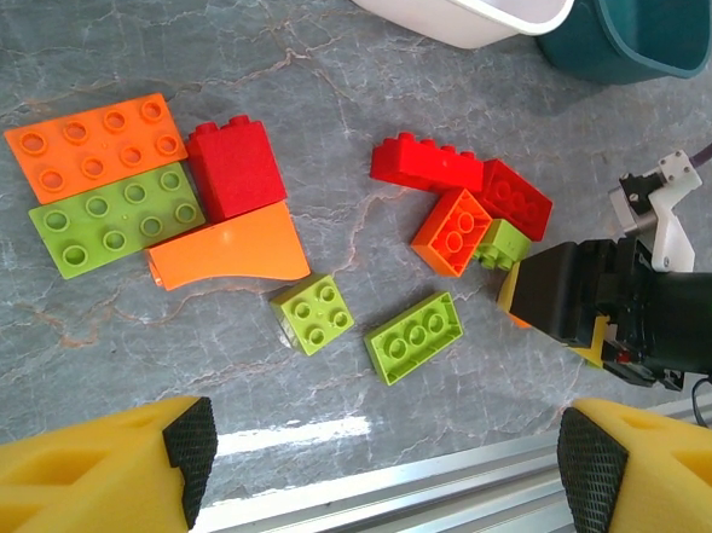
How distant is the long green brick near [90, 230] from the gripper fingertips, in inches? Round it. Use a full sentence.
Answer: From the end effector fingertips to the long green brick near [90, 230] it is 7 in.
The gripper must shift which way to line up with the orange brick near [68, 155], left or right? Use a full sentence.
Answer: The lateral correction needed for the orange brick near [68, 155] is to the left.
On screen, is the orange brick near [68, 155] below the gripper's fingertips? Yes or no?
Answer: No.
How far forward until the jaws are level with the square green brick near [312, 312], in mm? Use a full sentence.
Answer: The axial distance from the jaws to the square green brick near [312, 312] is 135 mm.
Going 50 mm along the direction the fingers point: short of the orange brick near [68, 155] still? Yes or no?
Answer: Yes
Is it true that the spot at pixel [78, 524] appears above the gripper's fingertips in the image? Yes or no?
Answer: No.
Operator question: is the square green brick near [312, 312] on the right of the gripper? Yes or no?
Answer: No
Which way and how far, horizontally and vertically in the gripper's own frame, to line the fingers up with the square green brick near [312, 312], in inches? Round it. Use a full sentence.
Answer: Aligning the claw with the square green brick near [312, 312] in the tool frame takes 2 in left and 3 in down.
